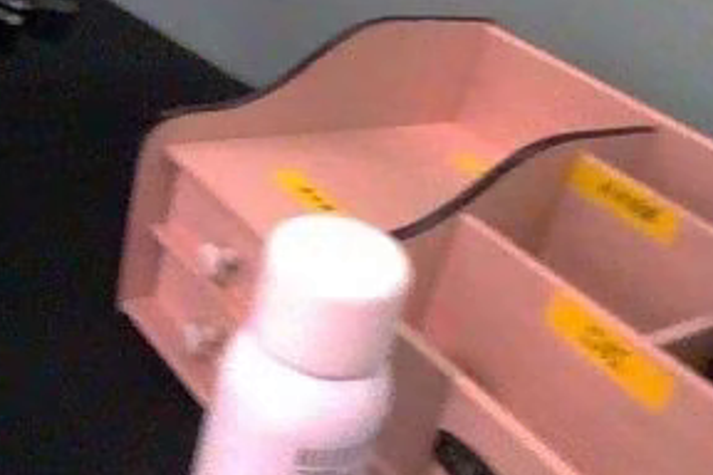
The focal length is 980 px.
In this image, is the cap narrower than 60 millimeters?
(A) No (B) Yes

B

